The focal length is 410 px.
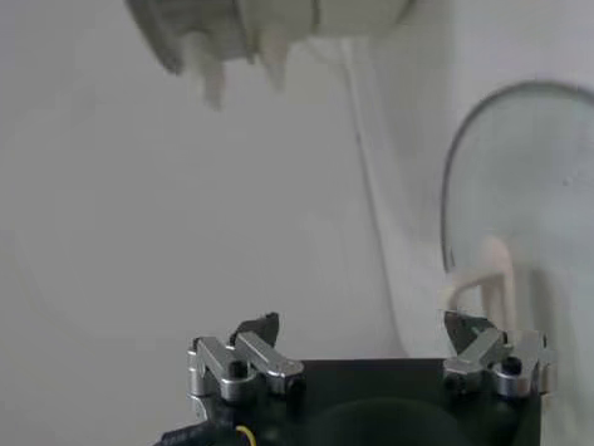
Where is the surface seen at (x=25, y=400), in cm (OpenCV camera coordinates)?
(-41.4, 27.2, 67.6)

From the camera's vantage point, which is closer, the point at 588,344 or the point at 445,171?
the point at 588,344

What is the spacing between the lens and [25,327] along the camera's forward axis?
663mm

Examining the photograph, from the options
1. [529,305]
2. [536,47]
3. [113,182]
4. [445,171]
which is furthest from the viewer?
[113,182]

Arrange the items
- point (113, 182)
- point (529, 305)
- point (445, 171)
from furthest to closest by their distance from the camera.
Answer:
point (113, 182), point (445, 171), point (529, 305)

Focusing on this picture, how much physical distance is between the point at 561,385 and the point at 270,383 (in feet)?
0.673

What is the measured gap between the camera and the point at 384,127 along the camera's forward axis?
1.667ft

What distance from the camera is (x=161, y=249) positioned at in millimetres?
663

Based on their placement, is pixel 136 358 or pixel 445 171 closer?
pixel 445 171

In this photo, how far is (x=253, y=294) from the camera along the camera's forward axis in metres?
0.682

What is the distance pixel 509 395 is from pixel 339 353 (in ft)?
1.913

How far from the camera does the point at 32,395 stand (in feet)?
2.218

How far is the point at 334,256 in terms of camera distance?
68.4 centimetres

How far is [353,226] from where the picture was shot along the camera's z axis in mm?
681

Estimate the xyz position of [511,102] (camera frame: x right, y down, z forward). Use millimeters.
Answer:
(132, -74, 240)

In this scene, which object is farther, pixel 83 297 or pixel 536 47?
pixel 83 297

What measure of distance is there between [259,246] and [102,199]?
24.3 centimetres

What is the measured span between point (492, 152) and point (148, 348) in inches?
23.70

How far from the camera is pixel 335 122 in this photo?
660mm

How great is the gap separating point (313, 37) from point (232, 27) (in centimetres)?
7.8

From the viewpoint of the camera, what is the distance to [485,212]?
30.1cm

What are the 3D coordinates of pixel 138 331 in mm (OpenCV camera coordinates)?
(-246, 169, 675)

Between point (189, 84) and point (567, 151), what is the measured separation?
557 mm
